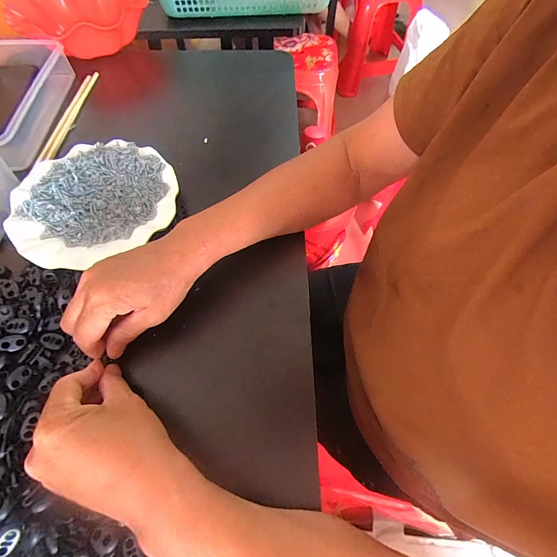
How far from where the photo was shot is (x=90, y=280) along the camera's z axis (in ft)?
0.835

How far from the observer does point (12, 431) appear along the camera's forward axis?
0.850ft

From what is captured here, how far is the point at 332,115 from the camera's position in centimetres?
126.4

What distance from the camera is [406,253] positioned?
30.8 cm

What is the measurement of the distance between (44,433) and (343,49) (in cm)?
196.8

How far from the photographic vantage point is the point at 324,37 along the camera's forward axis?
119.8cm

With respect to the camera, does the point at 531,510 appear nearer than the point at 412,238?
Yes

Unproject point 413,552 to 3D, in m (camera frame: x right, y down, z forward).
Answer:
(0.196, 0.395, 0.479)

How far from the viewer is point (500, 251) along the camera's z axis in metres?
0.194

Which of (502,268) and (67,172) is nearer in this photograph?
(502,268)

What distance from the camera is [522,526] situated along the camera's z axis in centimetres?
16.9

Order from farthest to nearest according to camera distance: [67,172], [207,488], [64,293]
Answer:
[67,172], [64,293], [207,488]

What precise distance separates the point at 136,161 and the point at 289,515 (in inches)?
15.50

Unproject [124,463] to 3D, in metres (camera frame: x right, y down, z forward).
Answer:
(-0.098, 0.116, 0.207)

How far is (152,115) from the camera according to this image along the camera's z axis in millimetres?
691

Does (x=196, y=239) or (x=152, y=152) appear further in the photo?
(x=152, y=152)

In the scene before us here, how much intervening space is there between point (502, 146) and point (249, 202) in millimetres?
202

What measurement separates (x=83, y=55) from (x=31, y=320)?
49.6cm

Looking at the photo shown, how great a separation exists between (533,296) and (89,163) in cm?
45.3

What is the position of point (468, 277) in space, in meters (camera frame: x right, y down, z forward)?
(0.131, -0.001, 0.219)

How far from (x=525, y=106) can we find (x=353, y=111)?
168.7 centimetres

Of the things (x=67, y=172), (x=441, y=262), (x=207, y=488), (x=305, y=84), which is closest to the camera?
(x=207, y=488)

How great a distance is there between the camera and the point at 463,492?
8.12 inches
